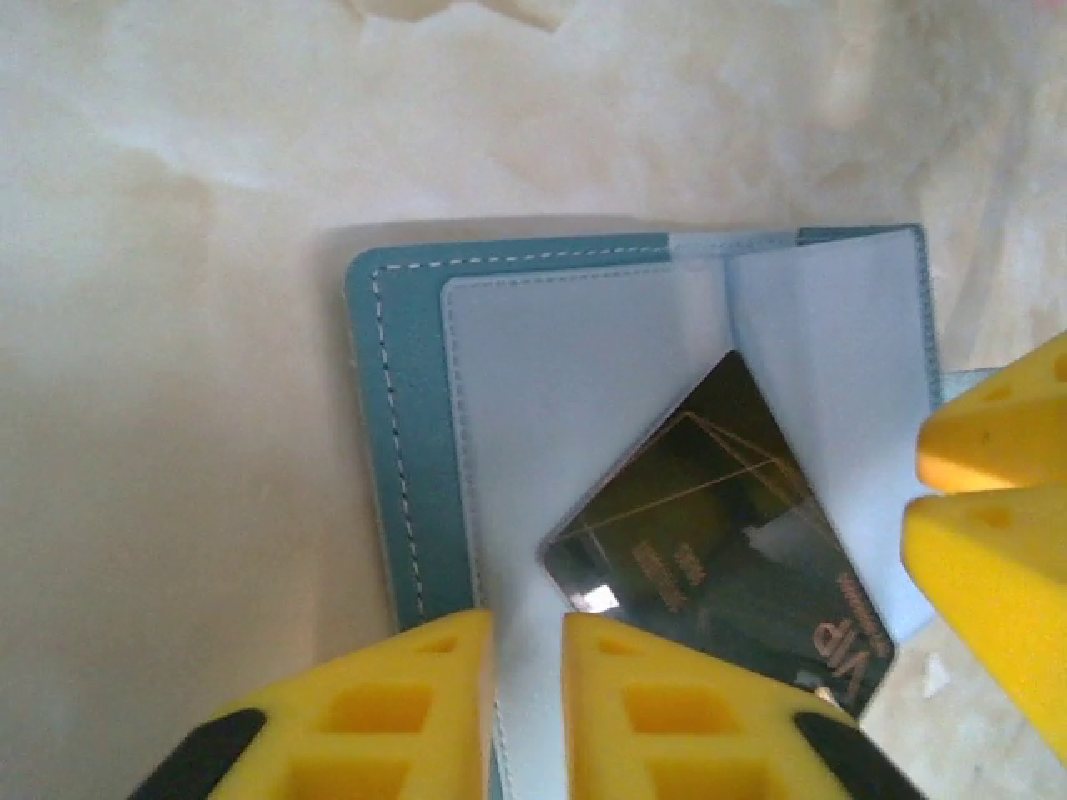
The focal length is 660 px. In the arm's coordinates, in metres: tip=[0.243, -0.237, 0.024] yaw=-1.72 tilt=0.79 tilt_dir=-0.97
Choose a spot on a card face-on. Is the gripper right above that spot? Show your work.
Card face-on: pixel (706, 545)
Spot straight below the gripper: (510, 637)
Error right in the picture: about 0.036 m
Error up in the picture: about 0.011 m
Picture right, in the arm's axes = (cos(yaw), sin(yaw)) = (cos(-1.72), sin(-1.72)) = (-0.149, -0.989)
Picture up, in the arm's axes = (-sin(yaw), cos(yaw)) = (0.989, -0.149)
Move = error right * picture right + error up * picture up = 0.036 * (-0.149, -0.989) + 0.011 * (0.989, -0.149) = (0.006, -0.037) m
New position = tip + move = (0.243, -0.237) + (0.006, -0.037) = (0.249, -0.274) m
Length of the move = sqrt(0.006^2 + (-0.037)^2) = 0.037 m
Lined up (within 0.02 m)? 0.037 >= 0.02, so no
